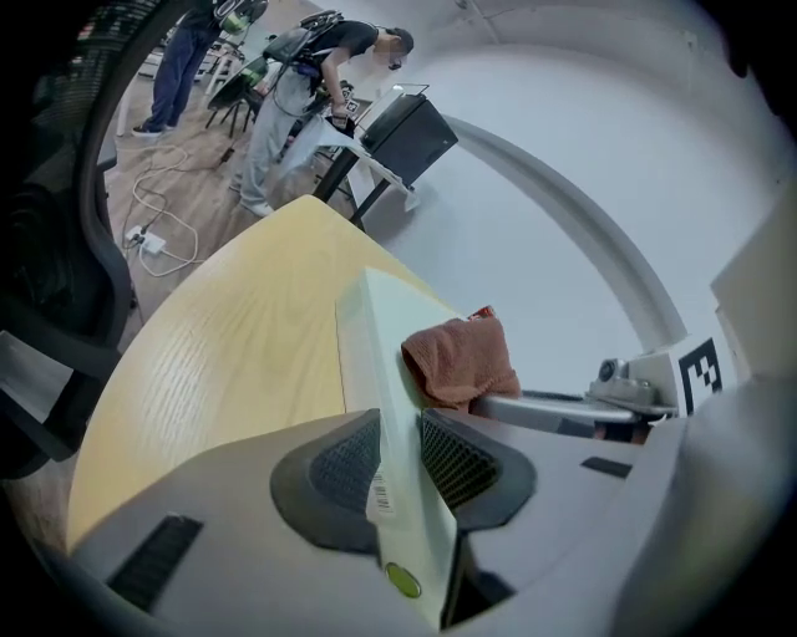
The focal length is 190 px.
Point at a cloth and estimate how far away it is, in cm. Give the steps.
Pixel: (457, 361)
Opposite edges: (446, 322), (470, 401)
Span in pixels = √((470 − 446)² + (401 − 322)²) = 83 px
Real span ≈ 5.2 cm
Distance = focal length × real span ÷ span in pixels = 190 × 5.2 ÷ 83 = 11.9 cm
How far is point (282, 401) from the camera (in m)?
0.11
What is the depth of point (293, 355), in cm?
13.7
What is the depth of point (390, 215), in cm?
173.1
